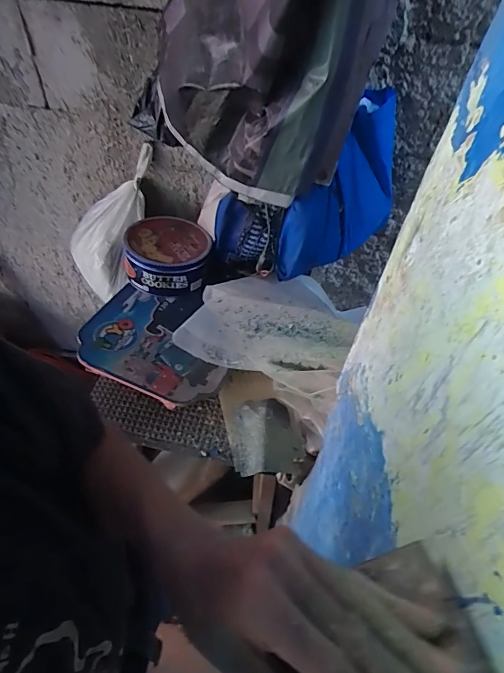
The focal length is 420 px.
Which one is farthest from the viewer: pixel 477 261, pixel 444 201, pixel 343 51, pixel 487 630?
pixel 343 51

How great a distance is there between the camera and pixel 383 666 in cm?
17.8

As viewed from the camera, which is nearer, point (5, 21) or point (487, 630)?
point (487, 630)

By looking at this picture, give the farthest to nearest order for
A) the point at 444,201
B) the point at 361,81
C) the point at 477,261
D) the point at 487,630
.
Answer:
the point at 361,81
the point at 444,201
the point at 477,261
the point at 487,630

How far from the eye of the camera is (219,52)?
0.588m

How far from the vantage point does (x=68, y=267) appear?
51.36 inches

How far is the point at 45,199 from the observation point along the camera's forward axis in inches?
44.20

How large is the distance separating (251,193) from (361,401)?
0.463 meters

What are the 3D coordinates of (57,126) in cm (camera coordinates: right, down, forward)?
(-44.7, -48.2, 94.3)

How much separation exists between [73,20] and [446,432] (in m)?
0.974

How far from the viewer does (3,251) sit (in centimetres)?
128.6

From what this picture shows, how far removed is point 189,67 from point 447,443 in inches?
25.97

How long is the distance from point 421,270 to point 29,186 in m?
1.110

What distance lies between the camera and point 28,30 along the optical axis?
812 millimetres

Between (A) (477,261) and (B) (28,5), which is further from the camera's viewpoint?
(B) (28,5)

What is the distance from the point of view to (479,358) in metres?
0.229

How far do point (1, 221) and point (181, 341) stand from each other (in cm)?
87.9

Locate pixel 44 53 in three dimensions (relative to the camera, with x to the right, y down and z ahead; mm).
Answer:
(-424, -578, 838)

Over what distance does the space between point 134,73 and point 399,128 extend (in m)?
0.551

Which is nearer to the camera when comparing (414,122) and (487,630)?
(487,630)

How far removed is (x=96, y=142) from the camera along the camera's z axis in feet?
3.147

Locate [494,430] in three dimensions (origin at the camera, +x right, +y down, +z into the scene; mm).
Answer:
(118, 46, 205)

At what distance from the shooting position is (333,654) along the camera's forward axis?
18.0cm
